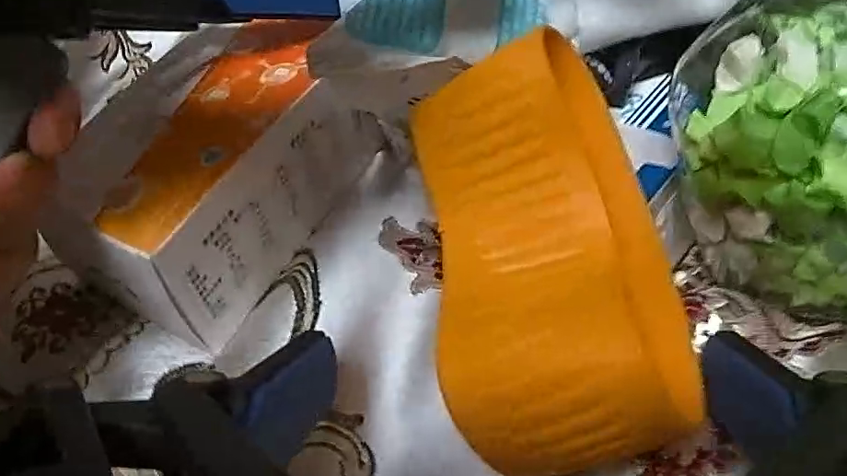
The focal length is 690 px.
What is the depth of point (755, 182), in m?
0.15
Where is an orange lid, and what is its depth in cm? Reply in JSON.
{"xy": [569, 365], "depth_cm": 11.9}
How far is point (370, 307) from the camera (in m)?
0.18
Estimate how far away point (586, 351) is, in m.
0.12
